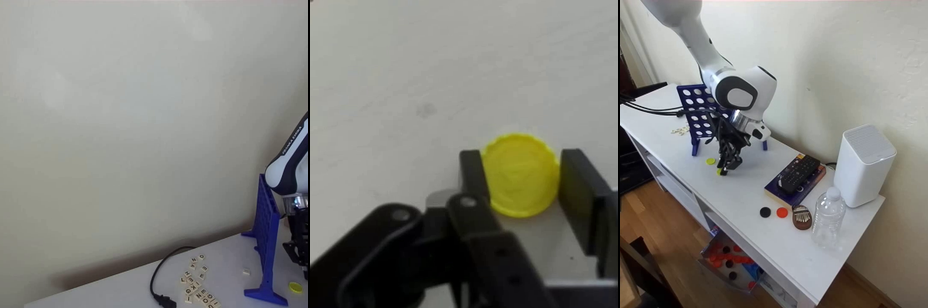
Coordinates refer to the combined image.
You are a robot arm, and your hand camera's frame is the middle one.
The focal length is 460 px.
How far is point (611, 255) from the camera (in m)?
0.119
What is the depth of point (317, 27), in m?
0.197
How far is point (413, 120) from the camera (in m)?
0.187
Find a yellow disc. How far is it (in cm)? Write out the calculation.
Pixel: (520, 184)
Endpoints: (514, 133), (531, 216)
Size in the image = √((531 − 514)² + (216 − 133)²) = 85 px
True size ≈ 3.3 cm
Distance from the camera = focal length × true size / size in the image = 460 × 3.3 / 85 = 17.9 cm
